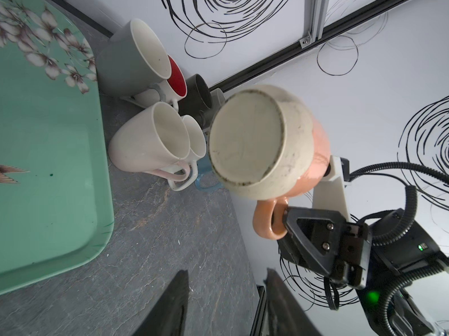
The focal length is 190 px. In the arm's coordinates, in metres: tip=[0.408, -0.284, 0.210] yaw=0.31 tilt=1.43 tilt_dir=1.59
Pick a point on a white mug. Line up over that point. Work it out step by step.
White mug: pixel (149, 144)
Spot straight below the gripper: (17, 314)
Gap right in the image ~ 0.001 m
Gap up in the image ~ 0.167 m
Image right, in the arm's axes = (cos(yaw), sin(yaw)) = (cos(0.31), sin(0.31)) = (0.952, 0.305)
Image up, in the arm's axes = (-sin(yaw), cos(yaw)) = (-0.305, 0.952)
Move = gap right * image right + gap up * image up = 0.001 * (0.952, 0.305) + 0.167 * (-0.305, 0.952) = (-0.050, 0.159) m
New position = tip + move = (0.408, -0.284) + (-0.050, 0.159) = (0.358, -0.125) m
Length of the move = sqrt((-0.050)**2 + 0.159**2) = 0.167 m
Lined up before the move (within 0.02 m)? 0.167 >= 0.02, so no
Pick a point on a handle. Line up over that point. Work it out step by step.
Handle: pixel (270, 229)
Spot straight below the gripper: (17, 314)
Gap right in the image ~ 0.073 m
Gap up in the image ~ 0.055 m
Image right, in the arm's axes = (cos(yaw), sin(yaw)) = (cos(0.31), sin(0.31)) = (0.952, 0.305)
Image up, in the arm's axes = (-sin(yaw), cos(yaw)) = (-0.305, 0.952)
Move = gap right * image right + gap up * image up = 0.073 * (0.952, 0.305) + 0.055 * (-0.305, 0.952) = (0.053, 0.075) m
New position = tip + move = (0.408, -0.284) + (0.053, 0.075) = (0.461, -0.209) m
Length of the move = sqrt(0.053**2 + 0.075**2) = 0.092 m
Lined up before the move (within 0.02 m)? 0.092 >= 0.02, so no
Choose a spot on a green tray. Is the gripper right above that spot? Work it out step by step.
Green tray: pixel (36, 218)
Spot straight below the gripper: (17, 314)
Gap right in the image ~ -0.031 m (measured parallel to the ground, though from here the point appears right of the landing spot)
Gap up in the image ~ 0.067 m
Image right, in the arm's axes = (cos(yaw), sin(yaw)) = (cos(0.31), sin(0.31)) = (0.952, 0.305)
Image up, in the arm's axes = (-sin(yaw), cos(yaw)) = (-0.305, 0.952)
Move = gap right * image right + gap up * image up = -0.031 * (0.952, 0.305) + 0.067 * (-0.305, 0.952) = (-0.050, 0.054) m
New position = tip + move = (0.408, -0.284) + (-0.050, 0.054) = (0.358, -0.230) m
Length of the move = sqrt((-0.050)**2 + 0.054**2) = 0.074 m
Lined up (within 0.02 m)? 0.074 >= 0.02, so no
